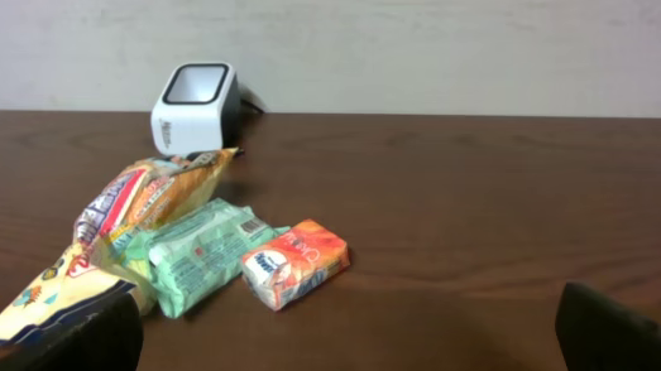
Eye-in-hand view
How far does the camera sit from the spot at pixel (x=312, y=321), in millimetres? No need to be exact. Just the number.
295

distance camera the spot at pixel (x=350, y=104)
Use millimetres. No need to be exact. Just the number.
605

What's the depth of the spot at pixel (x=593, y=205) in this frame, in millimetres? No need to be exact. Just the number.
395

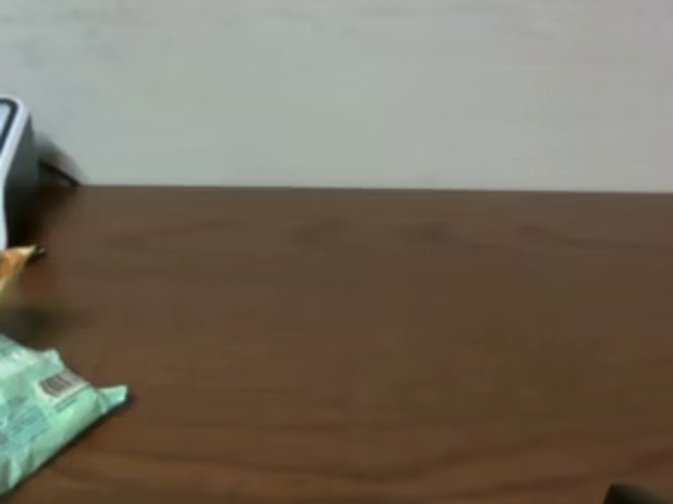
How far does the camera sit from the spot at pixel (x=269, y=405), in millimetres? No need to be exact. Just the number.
363

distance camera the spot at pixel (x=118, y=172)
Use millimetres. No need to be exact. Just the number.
602

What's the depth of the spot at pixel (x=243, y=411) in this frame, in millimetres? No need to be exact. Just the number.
358

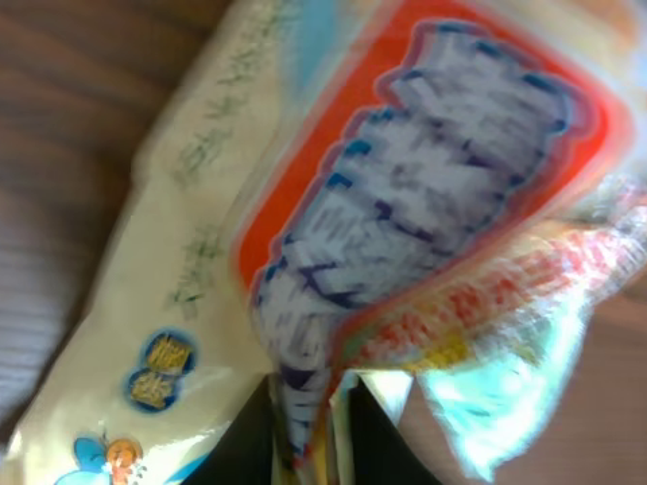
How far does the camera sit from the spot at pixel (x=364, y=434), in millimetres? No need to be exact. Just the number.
73

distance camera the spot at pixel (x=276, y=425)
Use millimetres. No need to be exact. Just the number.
81

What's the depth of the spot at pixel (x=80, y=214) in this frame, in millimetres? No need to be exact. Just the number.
108

